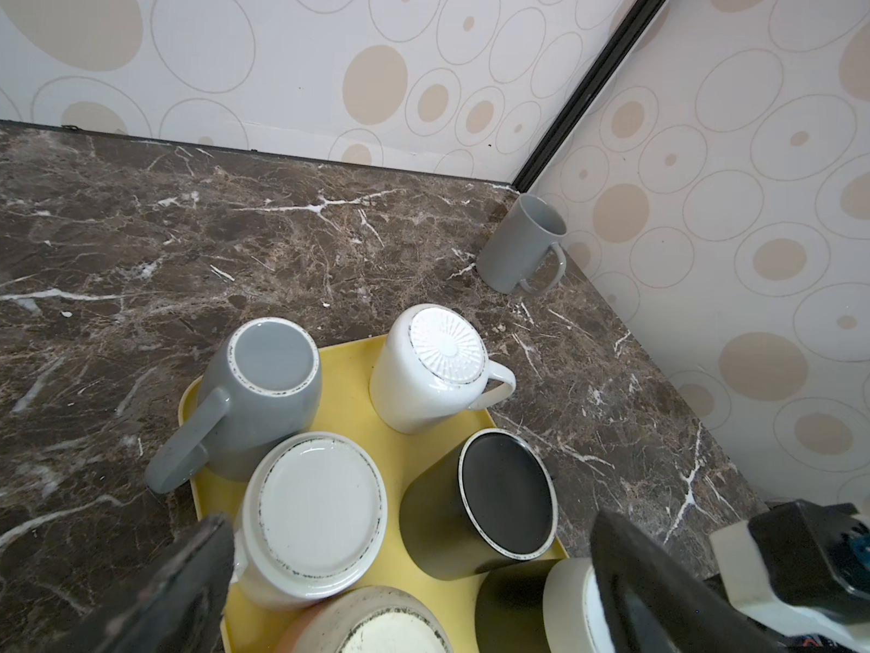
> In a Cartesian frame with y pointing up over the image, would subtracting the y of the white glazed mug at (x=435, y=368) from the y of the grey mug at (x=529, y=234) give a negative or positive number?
Positive
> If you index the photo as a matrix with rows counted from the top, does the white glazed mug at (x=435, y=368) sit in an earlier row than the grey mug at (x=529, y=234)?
No
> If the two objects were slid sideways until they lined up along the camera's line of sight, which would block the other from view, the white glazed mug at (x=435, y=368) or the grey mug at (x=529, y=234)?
The white glazed mug
